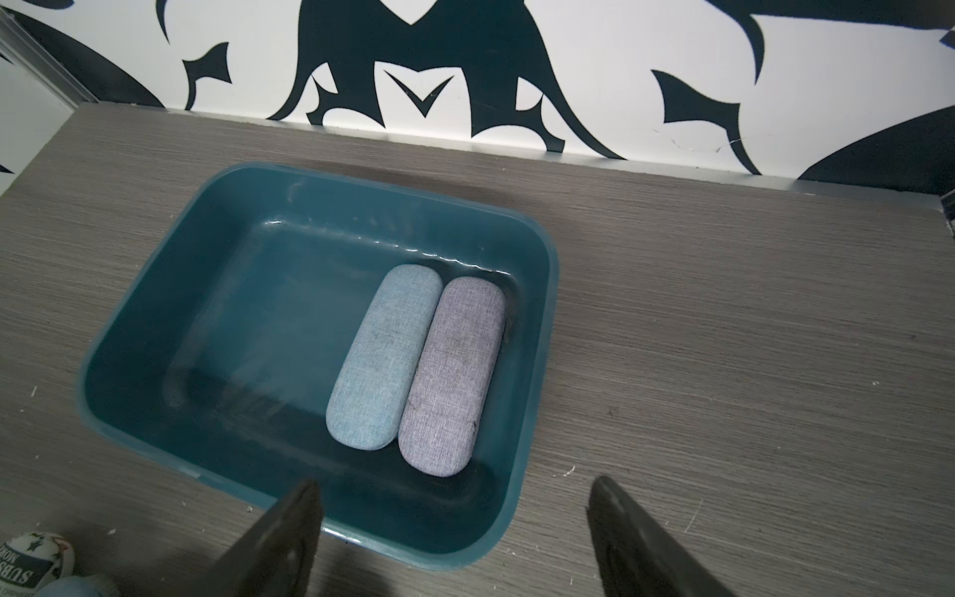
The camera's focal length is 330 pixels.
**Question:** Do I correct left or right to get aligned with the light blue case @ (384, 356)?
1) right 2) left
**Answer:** 2)

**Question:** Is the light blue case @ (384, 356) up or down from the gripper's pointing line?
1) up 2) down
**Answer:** 2)

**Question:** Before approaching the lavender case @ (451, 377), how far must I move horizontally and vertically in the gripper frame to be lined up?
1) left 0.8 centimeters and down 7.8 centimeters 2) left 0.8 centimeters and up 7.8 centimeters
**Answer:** 1)

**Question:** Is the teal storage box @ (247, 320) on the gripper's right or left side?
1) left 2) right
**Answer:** 1)

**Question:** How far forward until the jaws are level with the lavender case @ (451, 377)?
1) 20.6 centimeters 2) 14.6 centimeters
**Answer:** 2)

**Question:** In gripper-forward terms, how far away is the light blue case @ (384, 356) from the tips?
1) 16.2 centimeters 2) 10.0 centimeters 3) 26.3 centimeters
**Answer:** 1)

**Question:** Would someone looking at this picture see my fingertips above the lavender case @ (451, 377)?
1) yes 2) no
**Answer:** 2)

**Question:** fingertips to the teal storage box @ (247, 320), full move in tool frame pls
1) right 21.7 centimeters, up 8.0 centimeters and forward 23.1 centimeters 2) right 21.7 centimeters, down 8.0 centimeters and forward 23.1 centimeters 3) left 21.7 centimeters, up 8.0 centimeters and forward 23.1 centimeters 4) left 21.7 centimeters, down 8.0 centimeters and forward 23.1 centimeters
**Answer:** 4)

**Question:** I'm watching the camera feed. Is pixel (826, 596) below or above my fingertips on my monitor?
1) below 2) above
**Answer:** 1)

